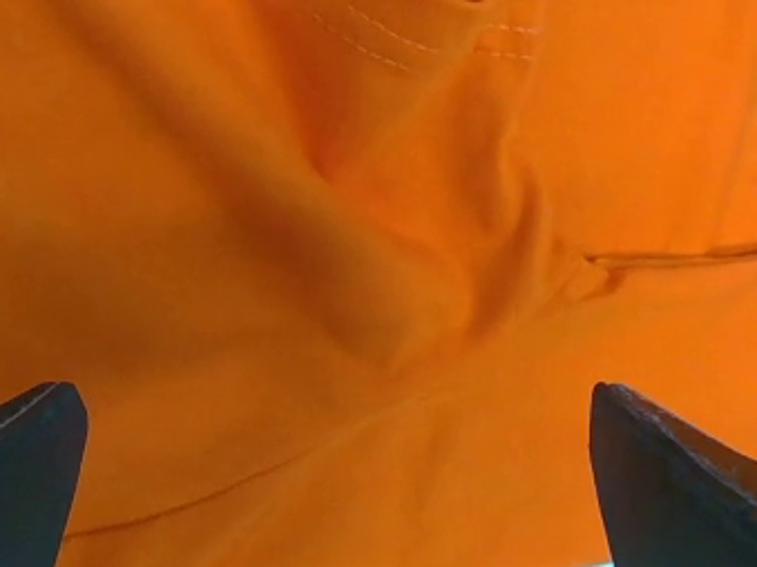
the orange cloth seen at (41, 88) range from camera (cm): 16.9
